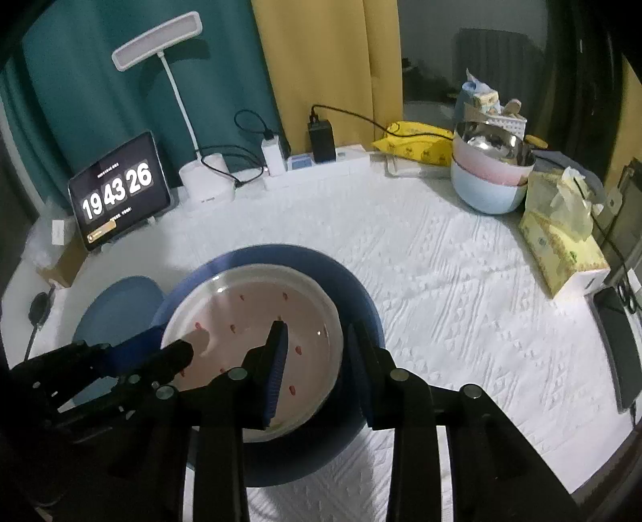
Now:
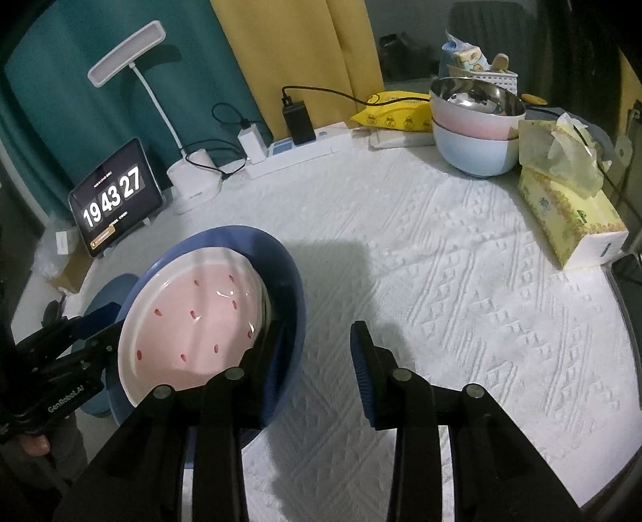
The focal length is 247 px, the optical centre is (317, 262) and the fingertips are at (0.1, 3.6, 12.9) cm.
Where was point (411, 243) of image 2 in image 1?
[432, 270]
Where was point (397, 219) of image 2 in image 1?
[418, 247]
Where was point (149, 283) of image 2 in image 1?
[190, 297]
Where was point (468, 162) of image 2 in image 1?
[479, 200]
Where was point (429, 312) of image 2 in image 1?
[450, 331]
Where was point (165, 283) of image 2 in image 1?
[209, 297]
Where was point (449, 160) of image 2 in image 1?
[462, 196]
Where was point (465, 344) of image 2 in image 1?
[478, 358]
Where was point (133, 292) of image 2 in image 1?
[167, 304]
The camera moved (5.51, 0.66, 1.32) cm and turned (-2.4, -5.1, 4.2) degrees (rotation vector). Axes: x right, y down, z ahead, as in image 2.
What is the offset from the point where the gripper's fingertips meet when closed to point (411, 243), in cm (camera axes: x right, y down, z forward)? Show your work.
In image 1: (432, 270)
Lens distortion: too large to triangulate
Depth by eye ~ 21.8 cm
Right of the camera ~ 8.8 cm
Down from the camera ~ -1.8 cm
Offset = (right, down, depth) - fingertips = (8.8, -1.8, 21.8) - (0.1, 3.6, 12.9) = (8.7, -5.4, 8.9) cm
Is that point where the fingertips would close? no
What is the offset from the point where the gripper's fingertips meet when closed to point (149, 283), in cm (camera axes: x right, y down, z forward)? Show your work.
In image 1: (190, 297)
Lens distortion: too large to triangulate
Depth by eye ~ 15.9 cm
Right of the camera ~ -13.1 cm
Down from the camera ~ 1.6 cm
Offset = (right, down, depth) - fingertips = (-13.1, 1.6, 15.9) - (0.1, 3.6, 12.9) = (-13.2, -2.0, 3.0) cm
Is that point where the fingertips would close? no
